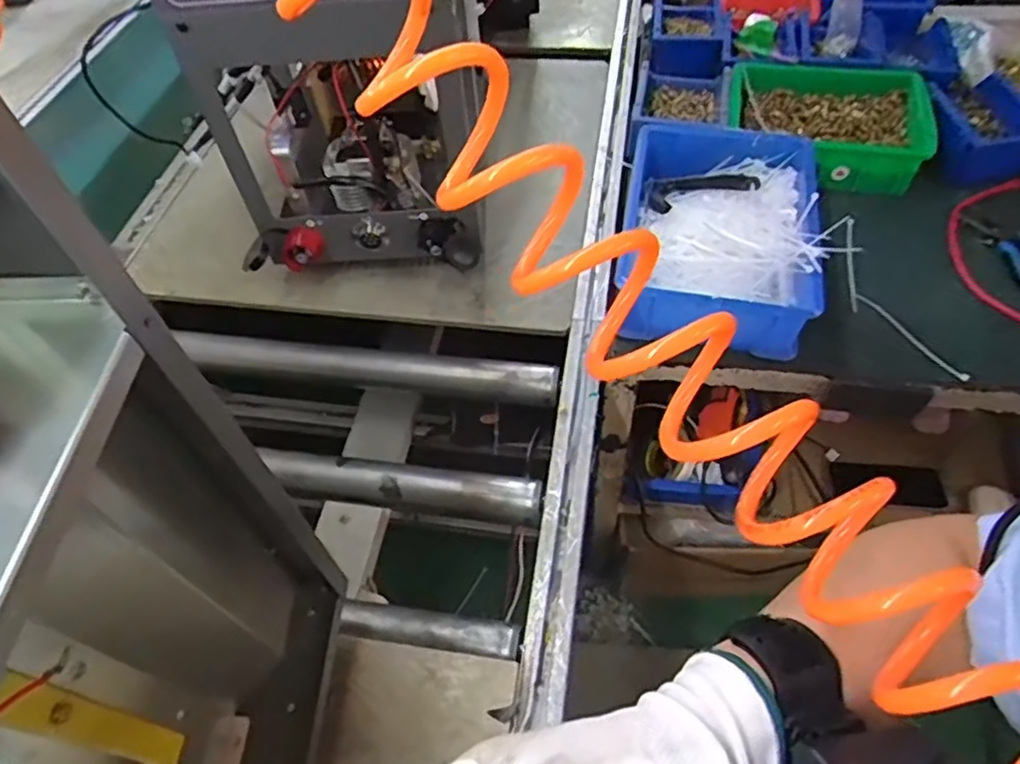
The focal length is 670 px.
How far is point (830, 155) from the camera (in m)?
0.814
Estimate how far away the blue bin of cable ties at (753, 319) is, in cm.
77.6
